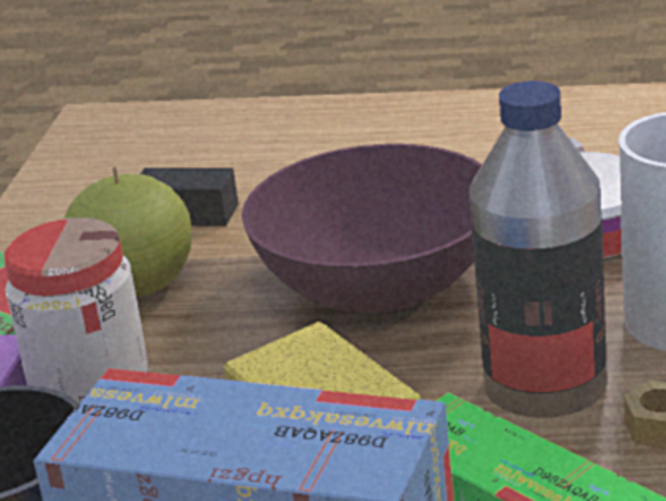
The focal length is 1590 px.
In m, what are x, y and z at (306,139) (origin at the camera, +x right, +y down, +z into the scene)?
(-0.019, -0.079, 1.134)

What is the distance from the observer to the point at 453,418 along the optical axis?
760 mm

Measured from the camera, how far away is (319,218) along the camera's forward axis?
0.979 metres

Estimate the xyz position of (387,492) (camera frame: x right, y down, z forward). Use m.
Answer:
(0.021, 0.091, 0.605)

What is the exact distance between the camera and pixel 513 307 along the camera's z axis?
784 mm

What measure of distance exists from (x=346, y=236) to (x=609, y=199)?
0.537ft

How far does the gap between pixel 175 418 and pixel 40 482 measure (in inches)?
2.34

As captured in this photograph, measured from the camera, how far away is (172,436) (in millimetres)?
652

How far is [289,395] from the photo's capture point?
668 millimetres

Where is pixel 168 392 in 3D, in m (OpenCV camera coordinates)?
(-0.069, 0.060, 0.681)

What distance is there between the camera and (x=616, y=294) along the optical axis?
906 millimetres

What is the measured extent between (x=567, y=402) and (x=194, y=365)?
0.213 metres

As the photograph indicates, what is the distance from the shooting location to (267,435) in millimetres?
646

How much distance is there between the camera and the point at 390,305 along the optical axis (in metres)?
0.889

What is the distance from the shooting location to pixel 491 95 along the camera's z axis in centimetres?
116.8
